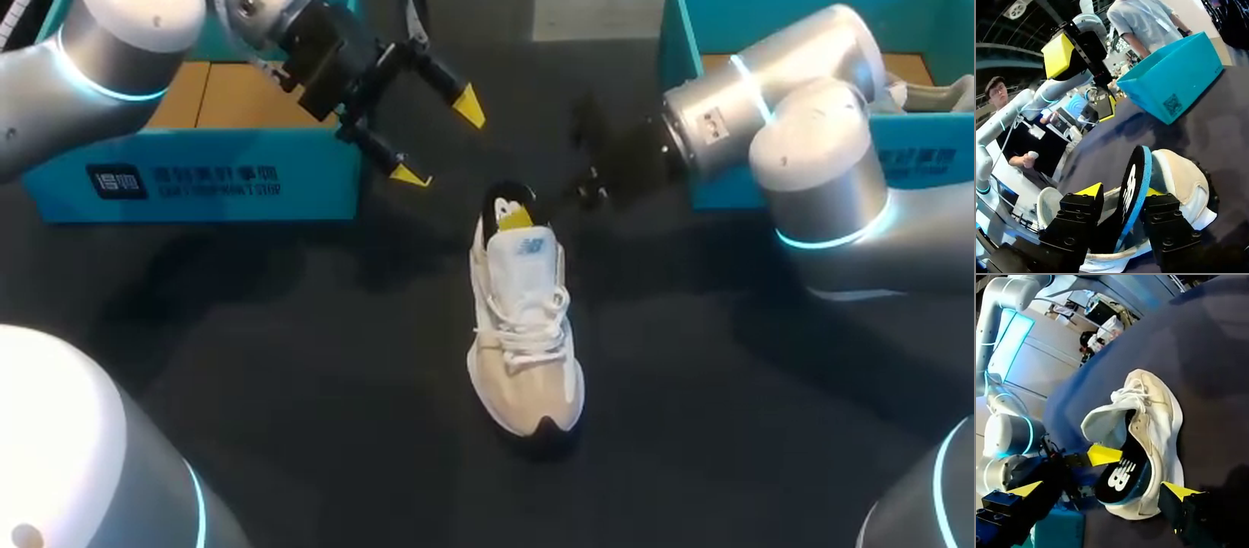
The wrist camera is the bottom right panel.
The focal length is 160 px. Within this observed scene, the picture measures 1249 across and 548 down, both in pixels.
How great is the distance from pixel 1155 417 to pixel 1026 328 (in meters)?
1.955

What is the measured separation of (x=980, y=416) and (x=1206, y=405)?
2.308m

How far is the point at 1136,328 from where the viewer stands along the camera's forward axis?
51.4 cm

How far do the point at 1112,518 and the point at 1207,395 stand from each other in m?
0.316

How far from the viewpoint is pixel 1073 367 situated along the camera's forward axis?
2695mm

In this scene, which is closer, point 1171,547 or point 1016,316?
point 1171,547

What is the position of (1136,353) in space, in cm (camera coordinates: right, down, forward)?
(7.5, -17.4, 45.6)

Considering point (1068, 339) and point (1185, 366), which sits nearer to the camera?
point (1185, 366)

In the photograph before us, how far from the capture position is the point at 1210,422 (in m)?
0.228

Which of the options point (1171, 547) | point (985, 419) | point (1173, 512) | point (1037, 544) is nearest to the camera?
point (1173, 512)

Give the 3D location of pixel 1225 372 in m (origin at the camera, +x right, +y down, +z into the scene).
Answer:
(0.206, -0.076, 0.232)

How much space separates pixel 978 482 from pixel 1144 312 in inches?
40.08

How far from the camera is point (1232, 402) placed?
207 mm

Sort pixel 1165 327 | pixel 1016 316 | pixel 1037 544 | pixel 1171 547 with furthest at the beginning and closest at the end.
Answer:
pixel 1016 316, pixel 1165 327, pixel 1037 544, pixel 1171 547

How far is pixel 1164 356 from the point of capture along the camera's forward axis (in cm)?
36.6

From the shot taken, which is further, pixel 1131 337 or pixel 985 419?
pixel 985 419

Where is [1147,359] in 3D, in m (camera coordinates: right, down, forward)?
(0.095, -0.140, 0.409)

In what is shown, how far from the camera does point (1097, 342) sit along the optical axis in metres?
2.516

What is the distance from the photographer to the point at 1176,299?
401mm

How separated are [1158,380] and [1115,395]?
8.7cm

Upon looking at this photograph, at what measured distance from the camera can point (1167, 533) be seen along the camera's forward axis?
0.198 meters

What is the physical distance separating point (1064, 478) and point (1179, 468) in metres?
0.180

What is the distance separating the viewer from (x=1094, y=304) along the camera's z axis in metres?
2.199
